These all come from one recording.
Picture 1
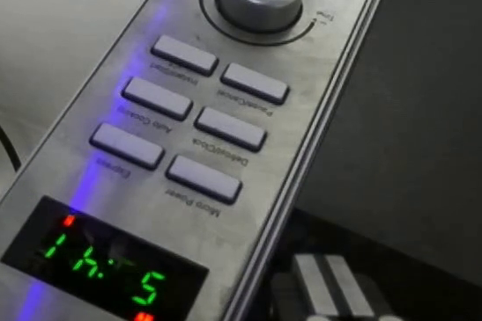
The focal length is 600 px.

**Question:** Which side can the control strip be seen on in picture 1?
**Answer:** Left

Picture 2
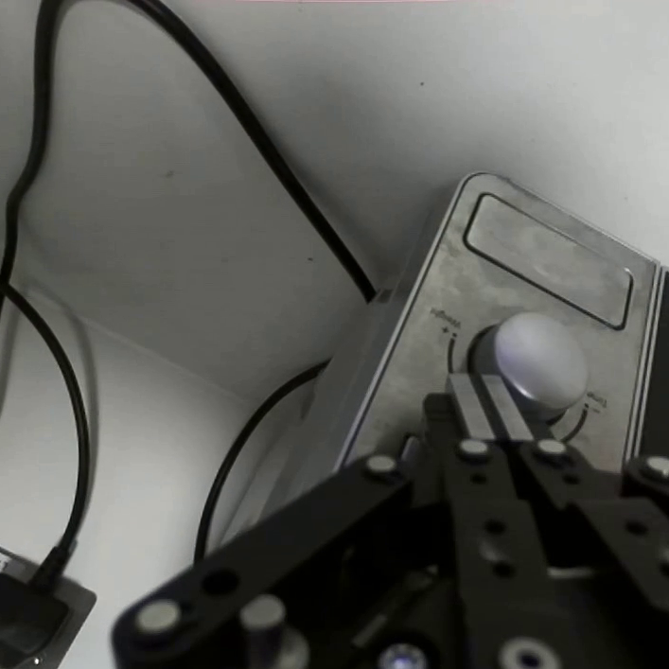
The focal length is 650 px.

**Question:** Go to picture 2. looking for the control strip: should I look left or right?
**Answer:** Right

